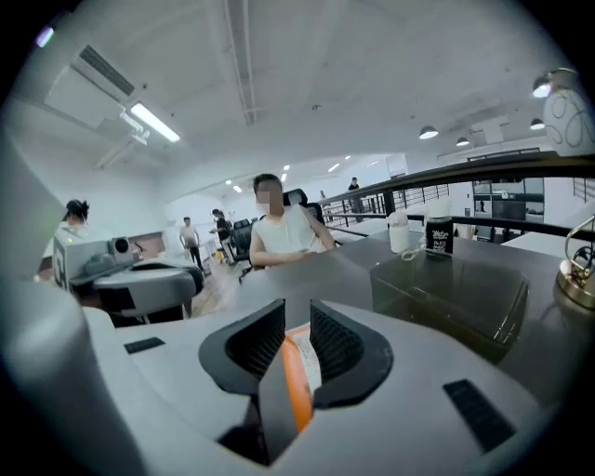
The z-distance from the camera to the surface at <194, 176> is 2.91 m.
The estimated depth of the surface at <313, 236> from the camera is 0.97 m.
Looking at the surface at <361, 146> and the surface at <231, 146>, the camera sits closer to the surface at <231, 146>.
The front-to-back separation from the surface at <224, 126> back to the surface at <199, 209> is 1.54 m.
In camera coordinates, the surface at <399, 127> has a depth of 3.21 m.
